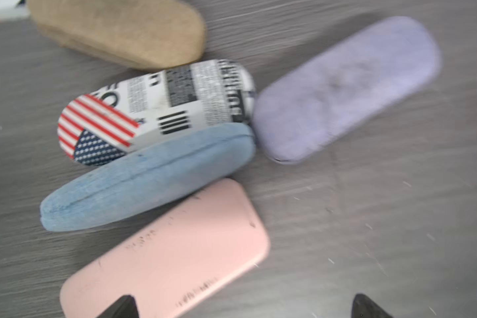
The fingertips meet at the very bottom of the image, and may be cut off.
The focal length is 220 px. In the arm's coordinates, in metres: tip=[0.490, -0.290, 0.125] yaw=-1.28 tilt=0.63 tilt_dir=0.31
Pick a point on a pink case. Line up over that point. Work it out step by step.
Pink case: at (207, 241)
Spot straight below the gripper: (240, 274)
Gap right in the picture ≈ -0.024 m
Gap up in the picture ≈ 0.022 m
Picture right, in the arm's axes = (cos(yaw), sin(yaw)) = (cos(-1.28), sin(-1.28)) = (0.287, -0.958)
Picture up, in the arm's axes = (-sin(yaw), cos(yaw)) = (0.958, 0.287)
Move = gap right · picture right + gap up · picture up = -0.024 · (0.287, -0.958) + 0.022 · (0.958, 0.287) = (0.014, 0.029) m
Target = tip + move = (0.490, -0.290) + (0.014, 0.029) = (0.504, -0.261) m
Distance to move = √(0.014² + 0.029²) = 0.032 m
Lined up already (within 0.02 m)? 0.032 ≥ 0.02, so no
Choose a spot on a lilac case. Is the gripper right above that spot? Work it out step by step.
Lilac case: at (379, 66)
Spot straight below the gripper: (240, 274)
Gap right in the picture ≈ 0.107 m
Gap up in the picture ≈ 0.143 m
Picture right, in the arm's axes = (cos(yaw), sin(yaw)) = (cos(-1.28), sin(-1.28)) = (0.287, -0.958)
Picture up, in the arm's axes = (-sin(yaw), cos(yaw)) = (0.958, 0.287)
Move = gap right · picture right + gap up · picture up = 0.107 · (0.287, -0.958) + 0.143 · (0.958, 0.287) = (0.168, -0.061) m
Target = tip + move = (0.490, -0.290) + (0.168, -0.061) = (0.658, -0.351) m
Distance to move = √(0.168² + (-0.061)²) = 0.179 m
Lined up (within 0.02 m)? 0.179 ≥ 0.02, so no
